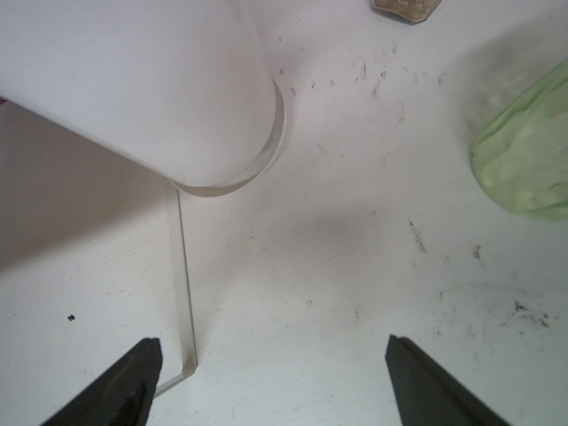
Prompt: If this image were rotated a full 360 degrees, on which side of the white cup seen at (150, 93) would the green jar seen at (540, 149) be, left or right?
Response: Right.

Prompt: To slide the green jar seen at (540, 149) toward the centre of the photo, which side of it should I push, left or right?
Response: Right.

